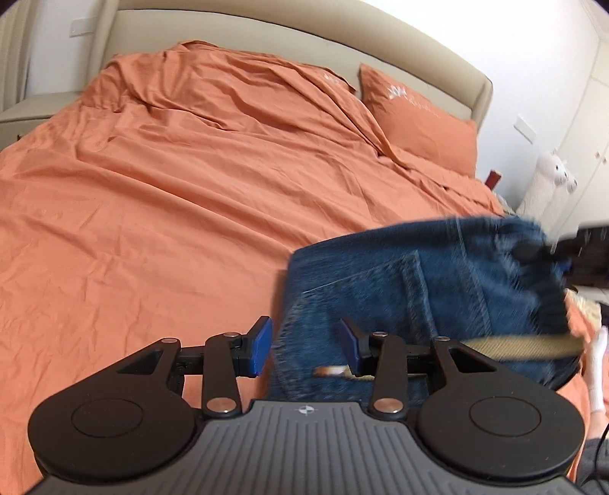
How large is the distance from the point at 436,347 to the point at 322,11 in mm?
1253

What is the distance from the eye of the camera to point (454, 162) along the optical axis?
41.71 inches

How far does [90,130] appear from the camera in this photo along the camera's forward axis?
1.507 feet

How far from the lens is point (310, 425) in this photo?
0.181ft

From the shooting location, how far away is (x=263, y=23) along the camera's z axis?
83.3cm

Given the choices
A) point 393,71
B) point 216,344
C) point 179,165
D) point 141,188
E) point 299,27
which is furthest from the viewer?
point 393,71

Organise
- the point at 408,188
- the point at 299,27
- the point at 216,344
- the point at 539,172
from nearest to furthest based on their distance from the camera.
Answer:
the point at 216,344 < the point at 408,188 < the point at 299,27 < the point at 539,172

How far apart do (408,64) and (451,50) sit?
13.51 inches

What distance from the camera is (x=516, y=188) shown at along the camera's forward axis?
174.6 centimetres

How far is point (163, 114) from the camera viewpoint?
0.587 m

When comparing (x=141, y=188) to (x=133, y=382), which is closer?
(x=133, y=382)

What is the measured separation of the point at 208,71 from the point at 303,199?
540 mm

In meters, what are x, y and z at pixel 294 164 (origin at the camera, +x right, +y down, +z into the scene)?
(-0.025, -0.204, 0.613)

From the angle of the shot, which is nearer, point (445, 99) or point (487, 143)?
point (445, 99)

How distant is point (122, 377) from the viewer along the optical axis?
0.208ft

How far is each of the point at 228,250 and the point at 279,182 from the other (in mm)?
204

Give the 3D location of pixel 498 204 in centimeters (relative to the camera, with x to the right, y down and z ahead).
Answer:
(82.1, -21.9, 99.8)

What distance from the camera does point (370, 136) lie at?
846mm

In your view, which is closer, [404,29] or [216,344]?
[216,344]

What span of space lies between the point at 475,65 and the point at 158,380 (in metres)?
1.816

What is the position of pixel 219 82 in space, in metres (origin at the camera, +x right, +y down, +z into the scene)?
(-0.242, -0.486, 0.667)

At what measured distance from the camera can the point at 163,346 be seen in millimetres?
89
